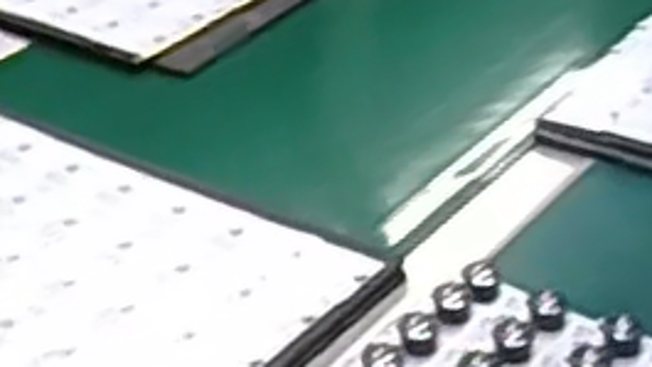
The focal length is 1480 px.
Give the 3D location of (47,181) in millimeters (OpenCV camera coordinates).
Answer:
(-172, -2, 923)

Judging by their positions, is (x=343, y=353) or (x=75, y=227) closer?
(x=343, y=353)

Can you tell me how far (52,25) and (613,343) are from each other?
0.541 metres

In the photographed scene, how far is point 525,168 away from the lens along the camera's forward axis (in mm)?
986

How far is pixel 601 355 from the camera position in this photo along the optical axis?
0.756 metres

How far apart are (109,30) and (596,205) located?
40.4cm

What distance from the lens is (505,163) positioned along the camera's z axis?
99.7 centimetres

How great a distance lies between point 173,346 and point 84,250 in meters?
0.109

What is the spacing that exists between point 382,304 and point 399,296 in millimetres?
15

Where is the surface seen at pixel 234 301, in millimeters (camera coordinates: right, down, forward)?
(-49, 64, 804)

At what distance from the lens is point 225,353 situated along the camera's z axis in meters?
0.777

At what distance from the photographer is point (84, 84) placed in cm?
109.1

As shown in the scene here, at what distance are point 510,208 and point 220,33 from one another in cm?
27.4

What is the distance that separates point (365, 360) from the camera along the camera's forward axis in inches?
30.20

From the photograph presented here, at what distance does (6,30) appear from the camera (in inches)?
44.26

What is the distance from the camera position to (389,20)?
156.8 cm

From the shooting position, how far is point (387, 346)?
77.6cm

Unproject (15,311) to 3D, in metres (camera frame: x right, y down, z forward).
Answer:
(-0.167, 0.069, 0.803)

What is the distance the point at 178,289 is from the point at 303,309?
7.1cm
